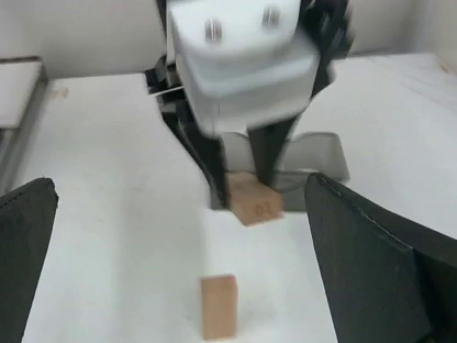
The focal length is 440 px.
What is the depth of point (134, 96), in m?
0.73
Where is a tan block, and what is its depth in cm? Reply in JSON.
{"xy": [219, 290], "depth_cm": 34.7}
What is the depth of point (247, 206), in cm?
25.3
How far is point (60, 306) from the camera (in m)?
0.44
